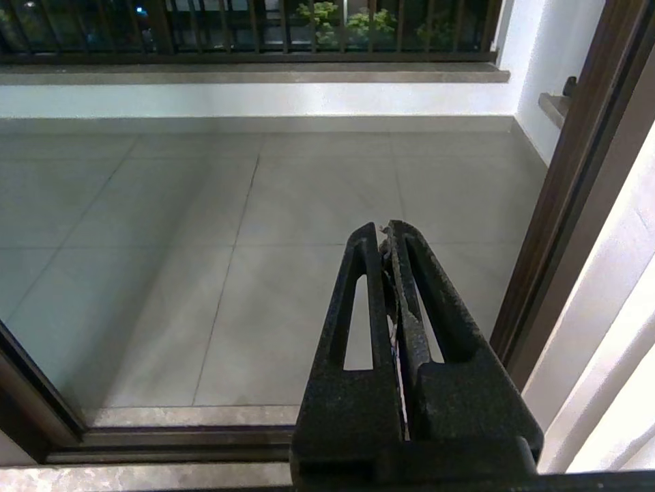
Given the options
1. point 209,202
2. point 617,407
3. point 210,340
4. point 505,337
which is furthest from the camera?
point 209,202

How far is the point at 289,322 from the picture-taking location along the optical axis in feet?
4.08

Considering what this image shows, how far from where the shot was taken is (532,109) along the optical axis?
178.5cm

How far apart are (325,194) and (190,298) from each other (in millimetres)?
612

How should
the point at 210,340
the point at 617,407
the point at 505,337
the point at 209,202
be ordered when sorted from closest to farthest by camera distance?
the point at 617,407 < the point at 505,337 < the point at 210,340 < the point at 209,202

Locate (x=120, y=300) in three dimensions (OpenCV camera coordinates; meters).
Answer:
(-0.611, 0.161, 1.323)

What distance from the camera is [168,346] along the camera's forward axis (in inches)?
47.60

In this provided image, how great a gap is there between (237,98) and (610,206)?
1751mm

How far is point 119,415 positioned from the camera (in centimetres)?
108.6

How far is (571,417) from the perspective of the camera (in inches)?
22.98

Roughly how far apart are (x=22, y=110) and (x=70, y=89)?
0.904 ft

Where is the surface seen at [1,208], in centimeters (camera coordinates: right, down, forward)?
(-118.0, -13.7, 163.5)

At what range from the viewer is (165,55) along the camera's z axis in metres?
1.93

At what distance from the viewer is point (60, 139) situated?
193.3 cm

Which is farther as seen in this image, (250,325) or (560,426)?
(250,325)

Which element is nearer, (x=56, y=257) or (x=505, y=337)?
(x=505, y=337)

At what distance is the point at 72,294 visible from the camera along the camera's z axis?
1.34 meters

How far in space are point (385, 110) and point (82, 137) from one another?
1330 mm

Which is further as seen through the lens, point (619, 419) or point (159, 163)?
point (159, 163)

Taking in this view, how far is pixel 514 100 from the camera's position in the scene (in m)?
1.89

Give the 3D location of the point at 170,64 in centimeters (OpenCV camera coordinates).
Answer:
(-67.6, -78.4, 192.6)

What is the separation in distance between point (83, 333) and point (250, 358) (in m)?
0.48

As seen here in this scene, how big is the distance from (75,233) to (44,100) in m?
0.86
